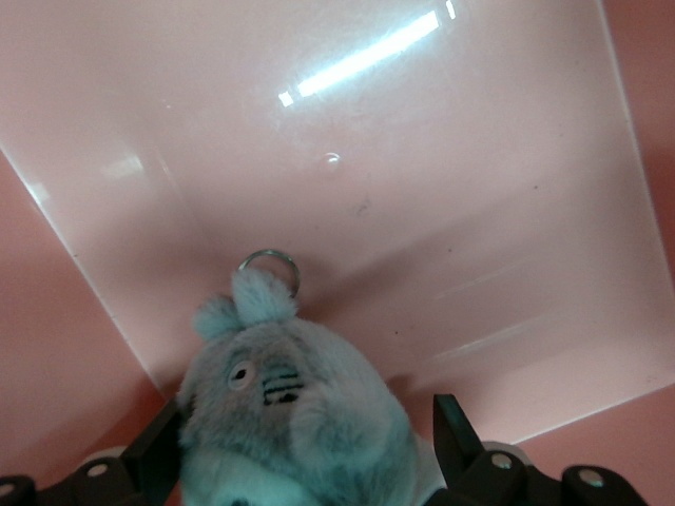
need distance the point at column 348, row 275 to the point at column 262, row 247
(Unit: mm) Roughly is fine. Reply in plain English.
They're about 36 mm apart.

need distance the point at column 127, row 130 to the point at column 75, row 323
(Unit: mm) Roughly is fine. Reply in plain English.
They're about 75 mm apart.

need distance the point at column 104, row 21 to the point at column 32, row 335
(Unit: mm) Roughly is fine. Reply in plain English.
They're about 110 mm apart.

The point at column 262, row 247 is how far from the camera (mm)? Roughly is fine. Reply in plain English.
It's 161 mm away.

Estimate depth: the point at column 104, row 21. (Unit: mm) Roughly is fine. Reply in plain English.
About 139 mm from the camera.

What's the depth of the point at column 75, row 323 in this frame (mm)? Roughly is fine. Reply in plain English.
Roughly 153 mm.

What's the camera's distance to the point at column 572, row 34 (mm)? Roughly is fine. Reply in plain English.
Roughly 142 mm from the viewpoint.

